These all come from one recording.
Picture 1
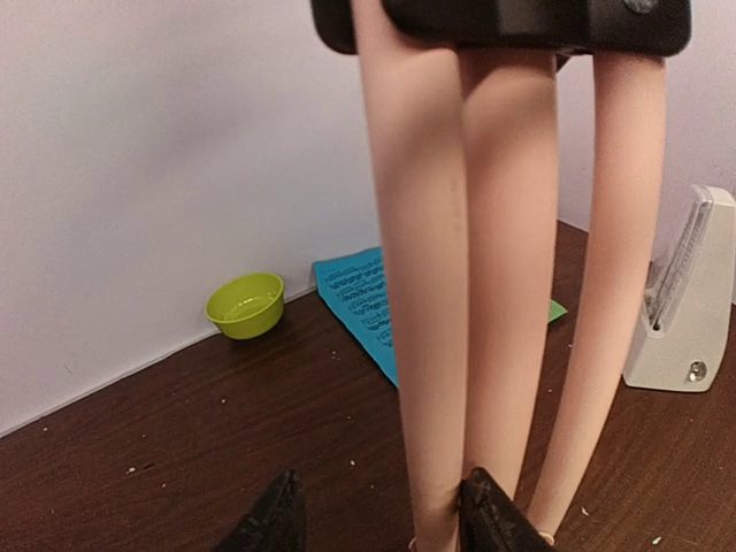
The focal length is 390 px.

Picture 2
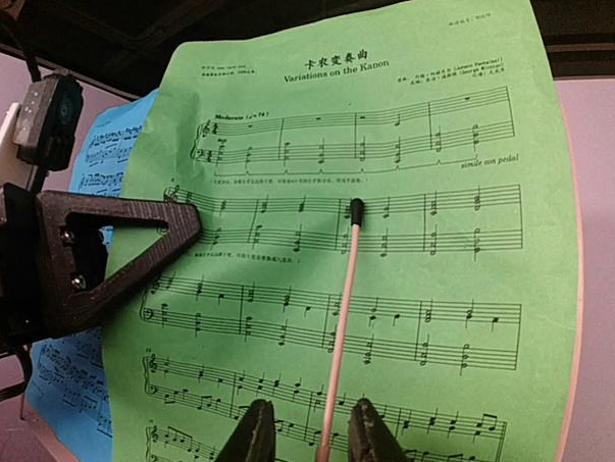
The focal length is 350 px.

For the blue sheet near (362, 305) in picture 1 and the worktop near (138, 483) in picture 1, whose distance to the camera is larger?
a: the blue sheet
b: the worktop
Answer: a
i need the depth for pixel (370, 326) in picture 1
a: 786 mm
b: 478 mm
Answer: b
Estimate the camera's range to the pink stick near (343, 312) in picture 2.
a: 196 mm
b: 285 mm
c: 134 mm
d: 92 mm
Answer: c
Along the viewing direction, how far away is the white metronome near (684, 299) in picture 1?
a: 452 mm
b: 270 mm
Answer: b
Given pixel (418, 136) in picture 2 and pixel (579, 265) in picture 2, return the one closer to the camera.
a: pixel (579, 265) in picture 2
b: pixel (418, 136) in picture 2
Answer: a
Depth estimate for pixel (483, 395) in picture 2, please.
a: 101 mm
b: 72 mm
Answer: a
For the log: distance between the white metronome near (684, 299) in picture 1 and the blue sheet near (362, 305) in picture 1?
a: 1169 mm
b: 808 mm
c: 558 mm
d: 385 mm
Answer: d
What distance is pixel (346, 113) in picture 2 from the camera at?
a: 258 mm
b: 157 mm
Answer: b
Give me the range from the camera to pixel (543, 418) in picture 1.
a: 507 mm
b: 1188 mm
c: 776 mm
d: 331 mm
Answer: d
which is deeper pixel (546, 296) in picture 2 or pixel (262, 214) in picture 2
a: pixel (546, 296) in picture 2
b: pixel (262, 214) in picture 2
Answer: b
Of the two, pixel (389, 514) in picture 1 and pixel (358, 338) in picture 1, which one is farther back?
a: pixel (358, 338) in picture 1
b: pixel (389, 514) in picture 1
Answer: a
